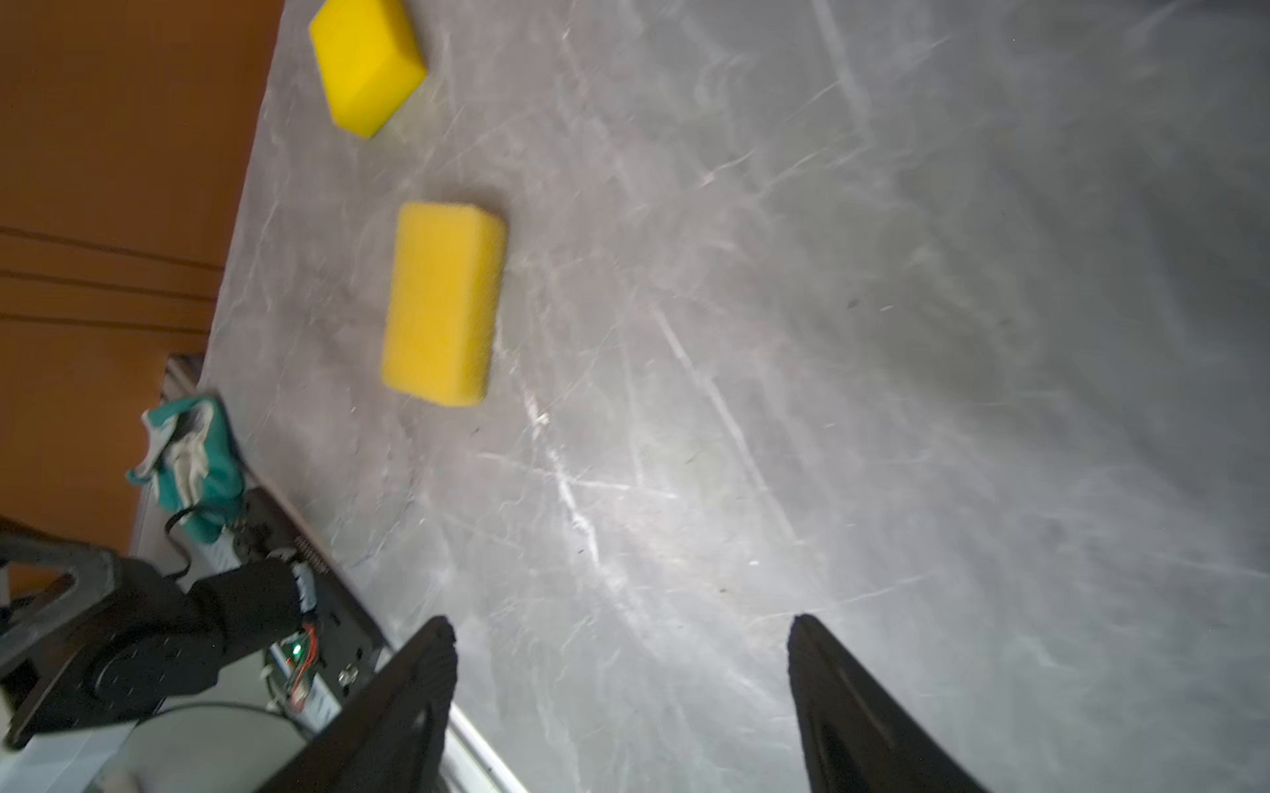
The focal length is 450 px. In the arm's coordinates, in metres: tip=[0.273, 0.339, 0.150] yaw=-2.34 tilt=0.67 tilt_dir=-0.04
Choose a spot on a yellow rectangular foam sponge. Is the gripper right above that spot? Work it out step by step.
Yellow rectangular foam sponge: pixel (452, 240)
Spot straight below the gripper: (746, 500)
Error right in the picture ≈ -0.165 m
Error up in the picture ≈ 0.135 m
Picture right, in the arm's axes = (cos(yaw), sin(yaw)) = (cos(-2.34), sin(-2.34)) = (-0.696, -0.718)
Picture up, in the arm's axes = (-sin(yaw), cos(yaw)) = (0.718, -0.696)
Move = error right × picture right + error up × picture up = -0.165 × (-0.696, -0.718) + 0.135 × (0.718, -0.696) = (0.212, 0.025) m
Goal = tip + move = (0.273, 0.339) + (0.212, 0.025) = (0.485, 0.364) m
Length of the move = √(0.212² + 0.025²) = 0.213 m
Lined up (within 0.02 m)? 0.213 ≥ 0.02, so no
